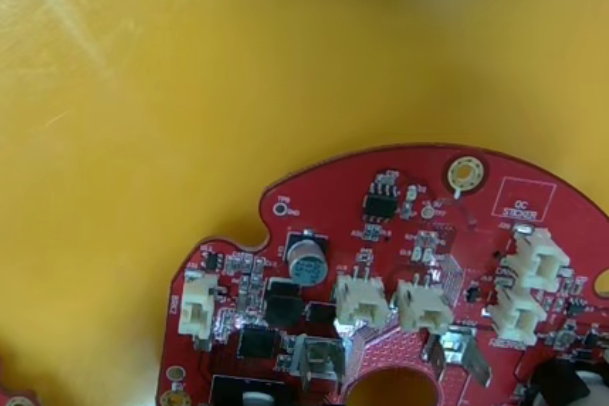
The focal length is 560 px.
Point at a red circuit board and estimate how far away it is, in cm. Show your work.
Pixel: (466, 246)
Edge pixels: (192, 254), (531, 369)
Size in pixels = √((531 - 192)² + (369 - 254)²) = 358 px
Real size ≈ 6.8 cm
Distance = focal length × real size / size in pixels = 560 × 6.8 / 358 = 10.6 cm
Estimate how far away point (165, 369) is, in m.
0.104
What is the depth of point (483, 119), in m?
0.105
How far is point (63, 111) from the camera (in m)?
0.094
